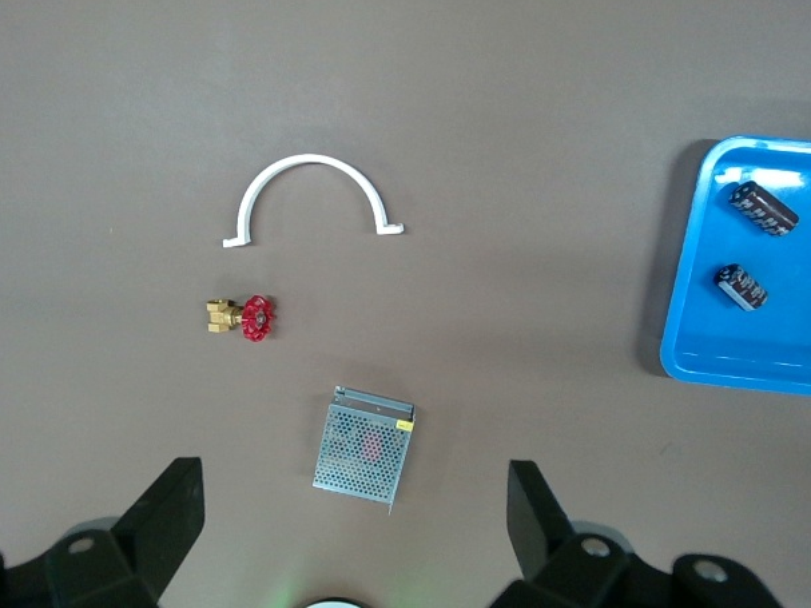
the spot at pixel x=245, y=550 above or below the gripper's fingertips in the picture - below
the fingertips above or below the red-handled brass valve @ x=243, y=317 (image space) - below
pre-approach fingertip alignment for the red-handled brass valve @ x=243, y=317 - 148 mm to the left, then 0 mm up
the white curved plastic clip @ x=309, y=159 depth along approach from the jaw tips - 404 mm
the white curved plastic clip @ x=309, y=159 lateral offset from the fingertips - 74 mm to the left
